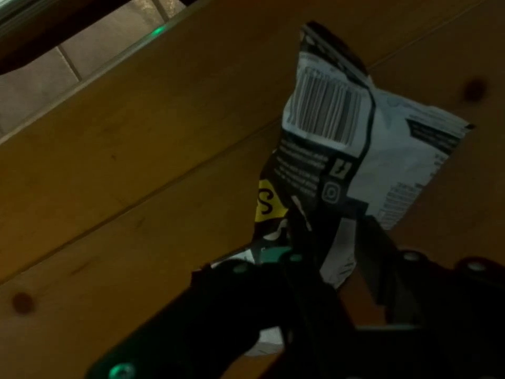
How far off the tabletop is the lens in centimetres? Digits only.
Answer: 24.5
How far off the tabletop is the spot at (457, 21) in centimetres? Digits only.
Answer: 0.0
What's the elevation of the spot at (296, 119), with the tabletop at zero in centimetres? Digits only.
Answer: 6.8
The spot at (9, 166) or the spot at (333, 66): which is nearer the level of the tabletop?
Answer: spot at (9, 166)
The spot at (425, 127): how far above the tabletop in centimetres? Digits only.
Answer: 4.6
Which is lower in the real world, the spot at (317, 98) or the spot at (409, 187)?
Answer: spot at (409, 187)
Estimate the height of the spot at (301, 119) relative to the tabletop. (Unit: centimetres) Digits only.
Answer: 6.9
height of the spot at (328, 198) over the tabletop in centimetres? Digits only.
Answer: 7.1
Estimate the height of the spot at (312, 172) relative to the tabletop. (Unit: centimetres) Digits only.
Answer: 6.9
